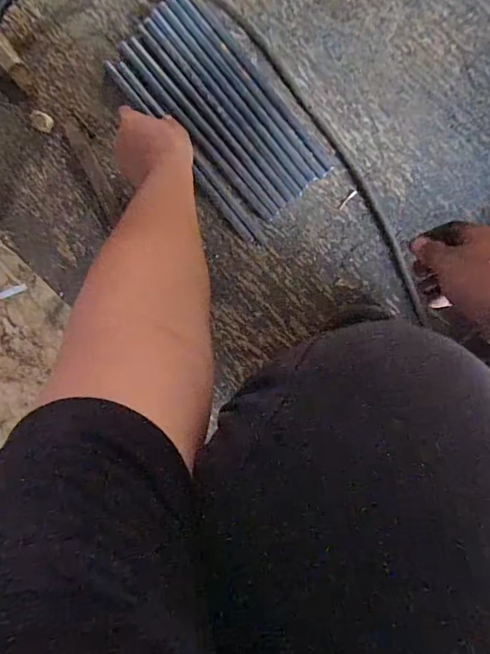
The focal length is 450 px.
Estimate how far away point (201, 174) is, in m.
0.552
